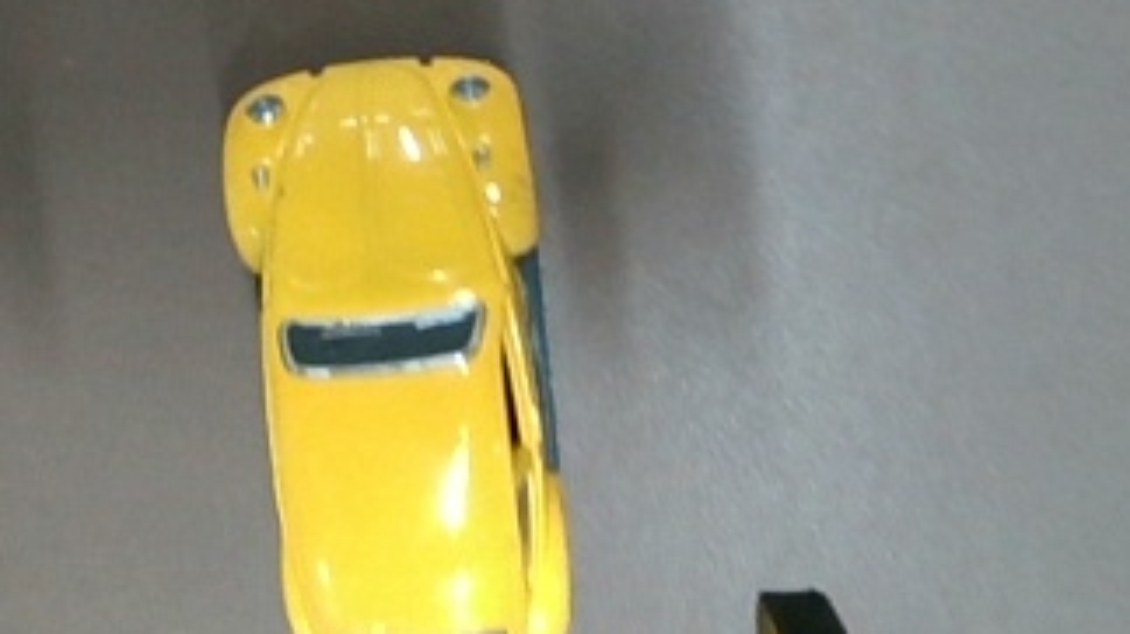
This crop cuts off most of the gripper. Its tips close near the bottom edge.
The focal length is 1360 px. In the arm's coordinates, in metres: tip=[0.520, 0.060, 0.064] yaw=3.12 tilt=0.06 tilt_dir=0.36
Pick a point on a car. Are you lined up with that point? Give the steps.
Car: pixel (397, 390)
Spot straight below the gripper: (378, 564)
Gap right in the picture ≈ 0.002 m
Gap up in the picture ≈ 0.024 m
Picture right, in the arm's axes = (cos(yaw), sin(yaw)) = (cos(3.12), sin(3.12)) = (-1.000, 0.022)
Picture up, in the arm's axes = (-sin(yaw), cos(yaw)) = (-0.022, -1.000)
Move = gap right × picture right + gap up × picture up = 0.002 × (-1.000, 0.022) + 0.024 × (-0.022, -1.000) = (-0.003, -0.024) m
New position = tip + move = (0.520, 0.060) + (-0.003, -0.024) = (0.517, 0.036) m
Distance to move = √((-0.003)² + (-0.024)²) = 0.024 m
Lined up (within 0.02 m)? 0.024 ≥ 0.02, so no
